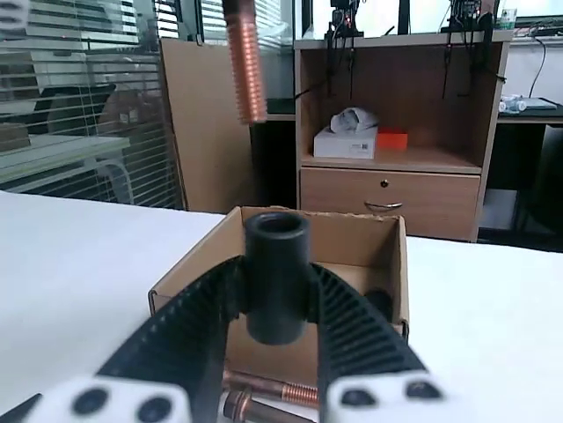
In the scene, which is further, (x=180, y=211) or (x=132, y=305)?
(x=180, y=211)

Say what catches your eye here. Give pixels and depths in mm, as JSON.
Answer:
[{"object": "sleeve", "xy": [276, 273], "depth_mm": 113}, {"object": "box", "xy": [361, 243], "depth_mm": 331}]

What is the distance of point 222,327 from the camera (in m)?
0.102

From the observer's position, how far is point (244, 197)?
1.210 meters

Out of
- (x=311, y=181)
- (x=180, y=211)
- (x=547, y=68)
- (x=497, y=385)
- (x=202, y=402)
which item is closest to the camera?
(x=202, y=402)

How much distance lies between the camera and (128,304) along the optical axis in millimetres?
308

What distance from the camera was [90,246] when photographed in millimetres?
404

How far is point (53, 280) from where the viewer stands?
0.348 metres

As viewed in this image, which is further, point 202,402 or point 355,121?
point 355,121

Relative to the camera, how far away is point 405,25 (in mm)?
1180

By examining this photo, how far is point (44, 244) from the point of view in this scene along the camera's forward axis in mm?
413

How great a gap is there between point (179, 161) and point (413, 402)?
913 mm

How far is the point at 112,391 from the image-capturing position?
0.239ft

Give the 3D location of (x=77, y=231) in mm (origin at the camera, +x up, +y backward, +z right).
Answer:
(-27, -440, -221)

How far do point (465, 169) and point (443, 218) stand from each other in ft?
0.387

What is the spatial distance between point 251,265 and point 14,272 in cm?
34.1

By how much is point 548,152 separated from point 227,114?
961 millimetres

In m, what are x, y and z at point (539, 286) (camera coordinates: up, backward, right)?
(-0.062, -0.305, 0.200)
